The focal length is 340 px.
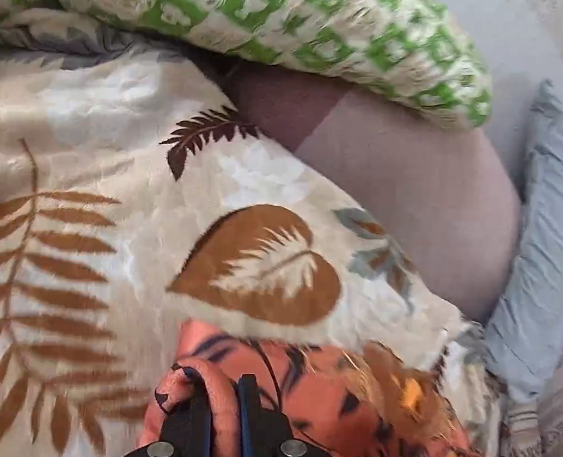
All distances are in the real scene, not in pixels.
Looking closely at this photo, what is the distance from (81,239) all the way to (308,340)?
0.18 metres

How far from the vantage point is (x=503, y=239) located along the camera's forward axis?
473mm

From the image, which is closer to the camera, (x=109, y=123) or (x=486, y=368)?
(x=109, y=123)

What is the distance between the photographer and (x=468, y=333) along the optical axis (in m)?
0.43

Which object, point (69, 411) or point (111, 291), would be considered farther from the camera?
point (111, 291)

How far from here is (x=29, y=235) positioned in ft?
0.49

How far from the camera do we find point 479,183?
1.421 feet

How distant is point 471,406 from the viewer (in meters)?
0.41

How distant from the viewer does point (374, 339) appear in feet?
1.04

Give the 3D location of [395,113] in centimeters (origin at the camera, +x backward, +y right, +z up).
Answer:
(-35.5, 13.2, 13.5)

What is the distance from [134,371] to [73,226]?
0.09m

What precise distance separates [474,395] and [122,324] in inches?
20.00

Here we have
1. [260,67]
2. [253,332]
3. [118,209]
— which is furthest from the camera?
[260,67]

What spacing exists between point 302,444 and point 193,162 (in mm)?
223

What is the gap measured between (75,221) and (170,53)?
0.17 metres

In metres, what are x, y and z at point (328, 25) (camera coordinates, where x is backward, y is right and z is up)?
(-0.234, 0.044, 0.166)

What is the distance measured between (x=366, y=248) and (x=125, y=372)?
0.948 ft

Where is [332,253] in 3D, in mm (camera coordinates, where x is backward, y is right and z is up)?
(-333, 52, -24)

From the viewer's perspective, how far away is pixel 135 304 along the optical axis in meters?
0.17

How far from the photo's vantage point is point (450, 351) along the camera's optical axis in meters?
0.42

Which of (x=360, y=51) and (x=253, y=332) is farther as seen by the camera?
(x=360, y=51)

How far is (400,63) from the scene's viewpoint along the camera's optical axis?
0.26 m

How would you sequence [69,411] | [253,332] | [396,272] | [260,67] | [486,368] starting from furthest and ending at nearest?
[486,368], [396,272], [260,67], [253,332], [69,411]
